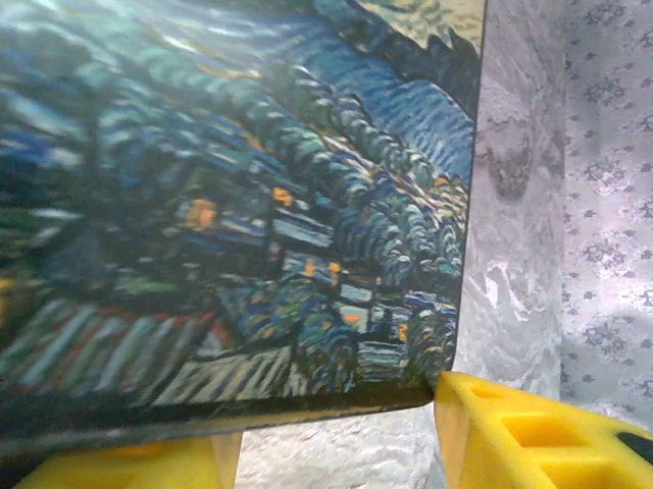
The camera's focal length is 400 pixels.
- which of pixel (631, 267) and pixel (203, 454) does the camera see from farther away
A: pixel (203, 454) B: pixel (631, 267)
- B
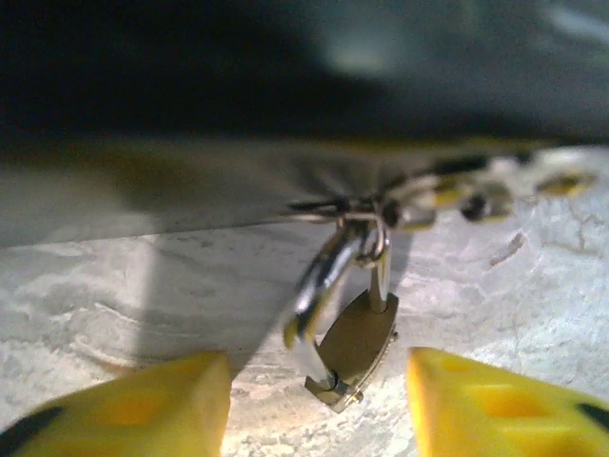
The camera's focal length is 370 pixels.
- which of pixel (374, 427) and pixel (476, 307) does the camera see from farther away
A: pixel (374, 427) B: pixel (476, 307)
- B
